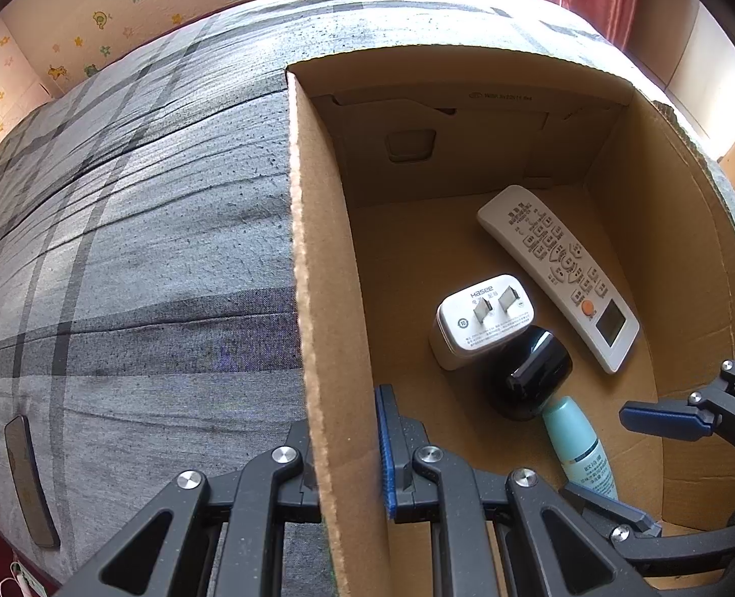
**Question:** What distance is the spot at (329, 237) from the camera at? Reply in plain English.
**Answer:** The spot at (329, 237) is at a depth of 9.3 cm.

**Question:** Give the depth of the spot at (240, 426) relative to the camera. Reply in plain English.
**Answer:** Relative to the camera, the spot at (240, 426) sits at a depth of 16.0 cm.

**Question:** Find the depth of the spot at (449, 144). Reply in plain English.
**Answer:** The spot at (449, 144) is at a depth of 16.8 cm.

**Question:** Let me know the depth of the spot at (116, 419). Reply in plain English.
**Answer:** From the lens, the spot at (116, 419) is about 16.0 cm away.

**Question:** Along the viewing direction, how far away is the spot at (357, 251)? Reply in plain English.
**Answer:** The spot at (357, 251) sits 19.4 cm from the camera.

